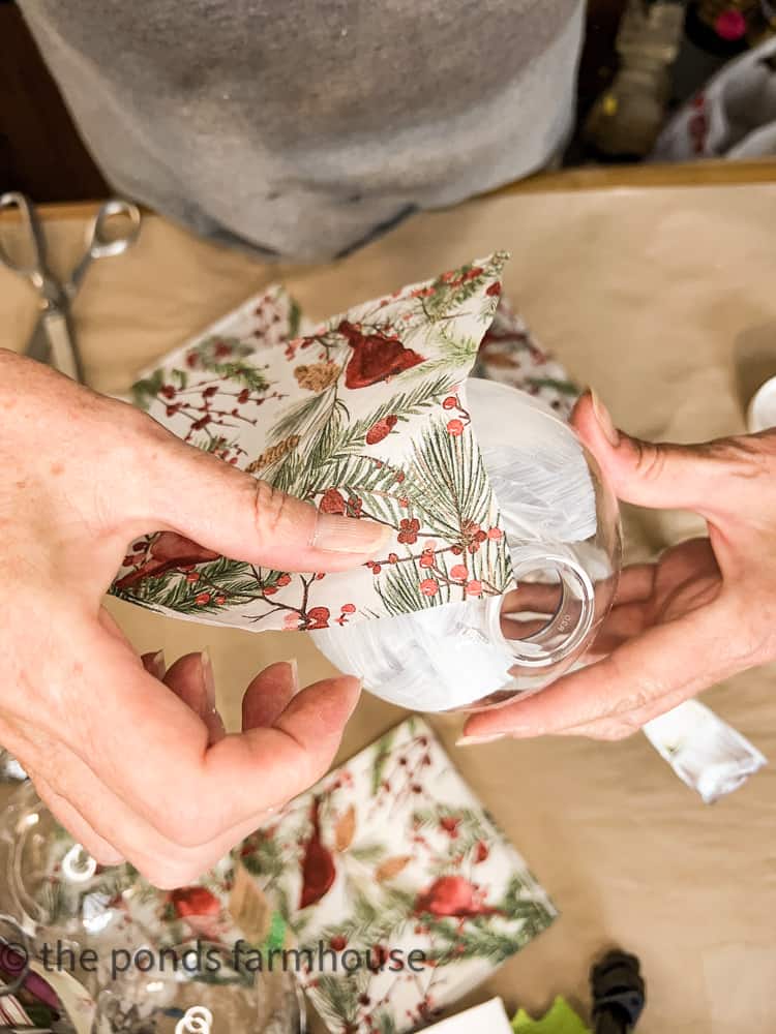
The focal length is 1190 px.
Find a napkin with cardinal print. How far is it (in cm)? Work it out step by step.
Pixel: (336, 452)
Edge pixels: (169, 613), (504, 260)
Size in pixels = sqrt((504 - 169)^2 + (613 - 260)^2) = 487 px
Physical size ≈ 11.4 cm
Distance = focal length * physical size / size in pixels = 1190 * 11.4 / 487 = 27.9 cm
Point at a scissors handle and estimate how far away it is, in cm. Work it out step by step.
Pixel: (106, 237)
Edge pixels: (66, 293), (131, 203)
Size in pixels = sqrt((131 - 66)^2 + (293 - 203)^2) = 111 px
Physical size ≈ 4.2 cm
Distance = focal length * physical size / size in pixels = 1190 * 4.2 / 111 = 45.0 cm
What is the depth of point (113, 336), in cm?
44.5
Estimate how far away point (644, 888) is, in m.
0.388
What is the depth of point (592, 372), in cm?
43.5
